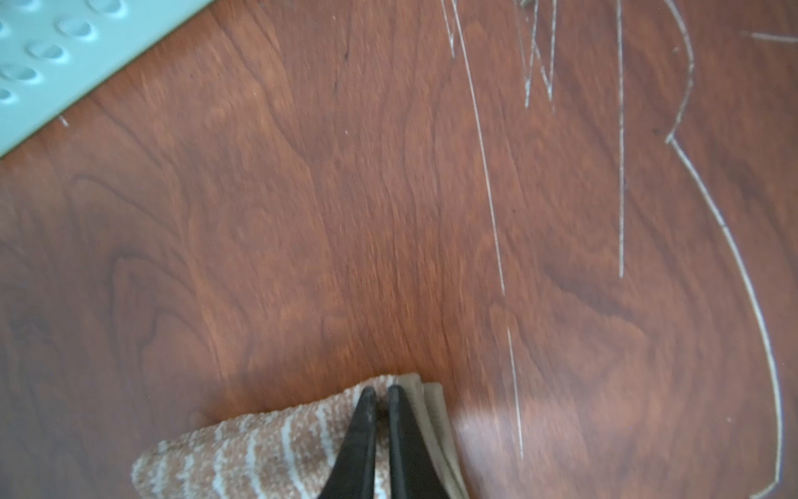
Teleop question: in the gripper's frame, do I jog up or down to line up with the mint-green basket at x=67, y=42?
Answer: Up.
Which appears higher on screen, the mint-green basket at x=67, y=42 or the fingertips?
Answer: The mint-green basket at x=67, y=42.
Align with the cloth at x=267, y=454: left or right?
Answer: Left.
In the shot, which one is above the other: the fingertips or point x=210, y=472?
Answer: The fingertips.
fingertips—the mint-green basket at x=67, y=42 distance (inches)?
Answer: 6.7 in.
